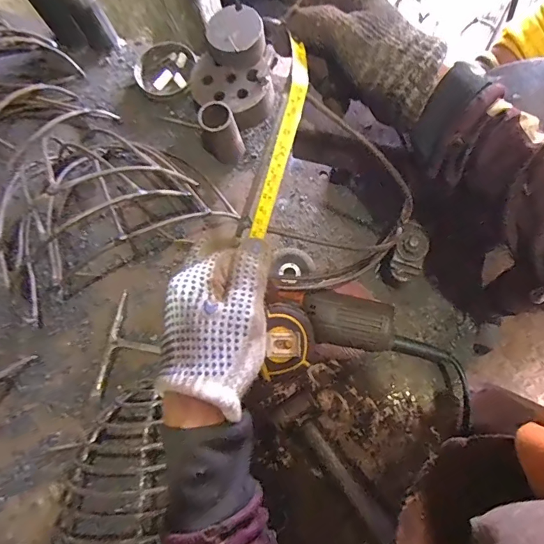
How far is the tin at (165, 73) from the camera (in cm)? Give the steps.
Opposite edges: (133, 68), (192, 68)
Actual size ≈ 8.8 cm
Size in the image = 192 − 133 = 59 px
Focal length ≈ 410 px
Depth = focal length × actual size ÷ size in the image = 410 × 8.8 ÷ 59 = 61.2 cm
